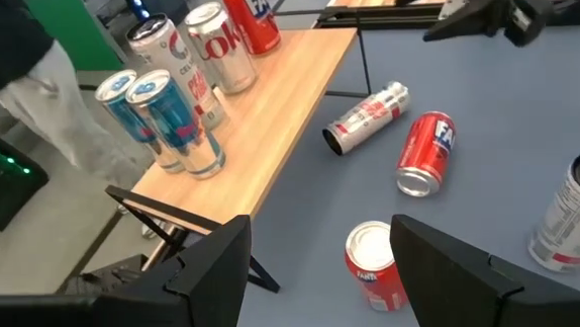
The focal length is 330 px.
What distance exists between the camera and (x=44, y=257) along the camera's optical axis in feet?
4.84

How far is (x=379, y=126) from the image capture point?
54.1 centimetres

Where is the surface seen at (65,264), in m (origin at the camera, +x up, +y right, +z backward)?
(-0.446, -0.991, -1.417)

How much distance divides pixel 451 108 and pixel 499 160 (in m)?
0.12

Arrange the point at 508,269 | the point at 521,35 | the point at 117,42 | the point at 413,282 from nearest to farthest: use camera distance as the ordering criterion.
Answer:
the point at 508,269, the point at 413,282, the point at 521,35, the point at 117,42

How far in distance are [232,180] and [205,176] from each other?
3.5 cm

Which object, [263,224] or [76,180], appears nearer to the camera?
[263,224]

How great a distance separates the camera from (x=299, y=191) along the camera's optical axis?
0.53 metres

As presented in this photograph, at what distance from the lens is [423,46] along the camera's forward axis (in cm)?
67.5

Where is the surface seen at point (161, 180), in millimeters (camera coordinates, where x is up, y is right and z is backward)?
(-21, -158, -400)

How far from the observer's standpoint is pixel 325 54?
452 millimetres

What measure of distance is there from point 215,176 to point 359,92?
1.230 ft

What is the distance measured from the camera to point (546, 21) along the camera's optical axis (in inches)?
12.15

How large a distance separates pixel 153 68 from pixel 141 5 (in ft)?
6.30

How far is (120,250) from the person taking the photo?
1.39 meters

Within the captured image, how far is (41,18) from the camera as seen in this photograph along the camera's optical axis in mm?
1996

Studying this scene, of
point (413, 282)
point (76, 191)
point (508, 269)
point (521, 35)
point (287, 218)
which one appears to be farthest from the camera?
point (76, 191)

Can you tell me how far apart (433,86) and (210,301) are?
24.35 inches

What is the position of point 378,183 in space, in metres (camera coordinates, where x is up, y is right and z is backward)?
(-0.031, 0.135, -0.499)

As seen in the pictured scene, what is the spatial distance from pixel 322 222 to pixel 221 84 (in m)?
0.24

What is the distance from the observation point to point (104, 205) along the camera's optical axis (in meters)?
1.58

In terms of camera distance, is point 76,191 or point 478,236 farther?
point 76,191

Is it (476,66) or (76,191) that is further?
(76,191)
